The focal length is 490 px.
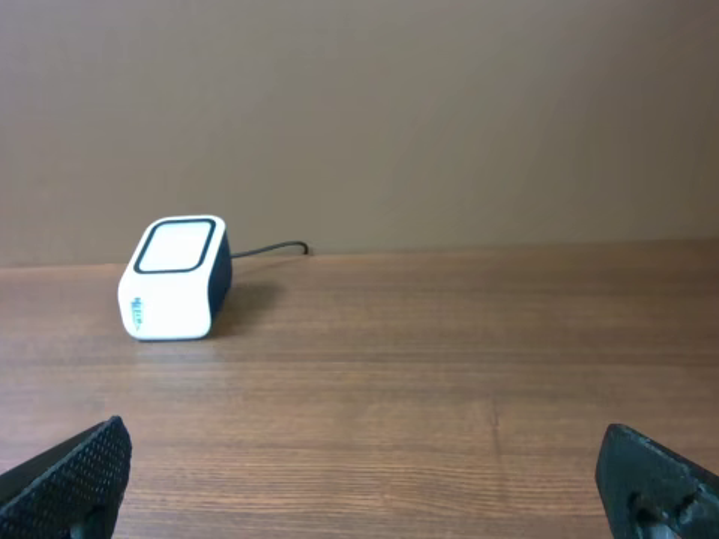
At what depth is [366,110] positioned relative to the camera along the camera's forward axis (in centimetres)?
55.4

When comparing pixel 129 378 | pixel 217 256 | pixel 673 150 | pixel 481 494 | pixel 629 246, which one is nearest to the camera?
pixel 481 494

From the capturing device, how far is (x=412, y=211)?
0.60 meters

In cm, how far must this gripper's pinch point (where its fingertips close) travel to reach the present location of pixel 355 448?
25.6

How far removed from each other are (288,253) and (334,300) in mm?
145

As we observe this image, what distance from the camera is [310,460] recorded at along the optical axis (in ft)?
1.08

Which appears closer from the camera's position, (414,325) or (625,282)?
(414,325)

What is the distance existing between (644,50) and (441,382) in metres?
0.42

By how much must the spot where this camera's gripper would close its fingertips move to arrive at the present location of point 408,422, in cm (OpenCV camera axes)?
(3.5, 7.7, 25.9)

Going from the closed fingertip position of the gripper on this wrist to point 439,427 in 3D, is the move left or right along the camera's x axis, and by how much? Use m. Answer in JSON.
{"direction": "right", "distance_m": 0.057}

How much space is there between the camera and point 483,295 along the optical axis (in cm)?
50.9

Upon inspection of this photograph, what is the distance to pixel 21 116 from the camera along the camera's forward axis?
1.914ft

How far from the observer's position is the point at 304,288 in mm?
556

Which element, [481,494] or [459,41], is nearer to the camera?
[481,494]

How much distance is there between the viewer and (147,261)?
483mm

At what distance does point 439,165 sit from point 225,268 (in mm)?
274

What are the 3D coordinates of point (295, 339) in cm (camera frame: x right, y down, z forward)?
(-6.0, 6.6, 46.3)

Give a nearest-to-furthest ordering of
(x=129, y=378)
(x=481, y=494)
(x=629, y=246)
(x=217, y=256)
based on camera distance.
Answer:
(x=481, y=494) → (x=129, y=378) → (x=217, y=256) → (x=629, y=246)

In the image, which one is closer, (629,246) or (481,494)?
(481,494)

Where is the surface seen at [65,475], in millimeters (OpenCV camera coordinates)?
(-45, 32, 75)

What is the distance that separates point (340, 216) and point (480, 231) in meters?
0.18

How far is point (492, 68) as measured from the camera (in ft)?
1.72

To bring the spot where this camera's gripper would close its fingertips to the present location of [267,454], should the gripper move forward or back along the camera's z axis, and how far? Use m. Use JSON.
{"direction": "forward", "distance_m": 0.242}

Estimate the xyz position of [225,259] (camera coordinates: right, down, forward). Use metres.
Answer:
(-0.142, -0.010, 0.516)

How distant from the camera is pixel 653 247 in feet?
1.91

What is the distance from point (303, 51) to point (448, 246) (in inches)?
11.33

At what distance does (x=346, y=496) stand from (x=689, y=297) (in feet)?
1.30
